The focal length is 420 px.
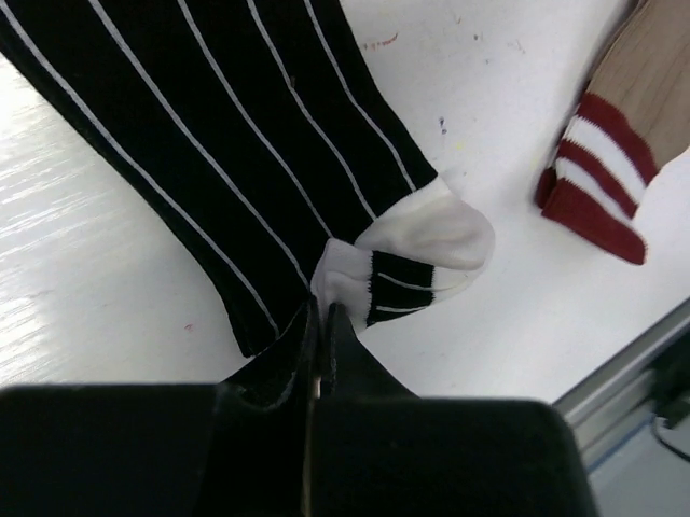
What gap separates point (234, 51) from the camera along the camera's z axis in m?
0.118

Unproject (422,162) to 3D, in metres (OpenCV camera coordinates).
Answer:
(0.029, -0.036, 0.154)

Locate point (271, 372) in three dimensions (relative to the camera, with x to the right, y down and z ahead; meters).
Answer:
(-0.015, 0.022, 0.085)

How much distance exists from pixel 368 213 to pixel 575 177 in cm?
9.9

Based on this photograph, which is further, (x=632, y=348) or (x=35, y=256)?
(x=632, y=348)

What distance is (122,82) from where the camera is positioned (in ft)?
0.358

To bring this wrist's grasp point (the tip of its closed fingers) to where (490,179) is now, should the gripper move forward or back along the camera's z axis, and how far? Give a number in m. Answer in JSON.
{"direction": "forward", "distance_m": 0.028}

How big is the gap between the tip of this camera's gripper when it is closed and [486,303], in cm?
8.9

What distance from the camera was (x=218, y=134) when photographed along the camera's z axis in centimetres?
12.2

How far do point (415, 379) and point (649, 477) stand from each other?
0.287 m

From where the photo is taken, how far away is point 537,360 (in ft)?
0.759

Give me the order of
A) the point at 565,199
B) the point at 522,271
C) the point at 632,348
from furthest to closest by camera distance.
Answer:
1. the point at 632,348
2. the point at 522,271
3. the point at 565,199

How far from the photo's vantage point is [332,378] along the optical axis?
0.082 meters

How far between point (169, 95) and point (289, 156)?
38 millimetres

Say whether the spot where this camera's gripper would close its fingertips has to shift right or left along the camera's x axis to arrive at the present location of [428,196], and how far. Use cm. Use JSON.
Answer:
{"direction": "right", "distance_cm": 3.8}

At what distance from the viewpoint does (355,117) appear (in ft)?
0.456

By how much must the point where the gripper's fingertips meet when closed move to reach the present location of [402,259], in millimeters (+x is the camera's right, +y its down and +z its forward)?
(27, -18, 3)

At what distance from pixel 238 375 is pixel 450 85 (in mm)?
128

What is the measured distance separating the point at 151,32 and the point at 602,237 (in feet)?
0.638

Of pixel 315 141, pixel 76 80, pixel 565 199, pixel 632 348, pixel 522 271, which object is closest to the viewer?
pixel 76 80

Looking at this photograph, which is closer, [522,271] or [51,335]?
[51,335]

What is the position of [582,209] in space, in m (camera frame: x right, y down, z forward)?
(0.104, -0.023, 0.183)

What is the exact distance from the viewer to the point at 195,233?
5.02 inches

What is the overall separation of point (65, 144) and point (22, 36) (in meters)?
0.025

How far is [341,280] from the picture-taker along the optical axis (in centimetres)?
14.4

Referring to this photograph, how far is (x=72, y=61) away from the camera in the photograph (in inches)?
4.09

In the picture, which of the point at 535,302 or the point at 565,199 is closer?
the point at 565,199
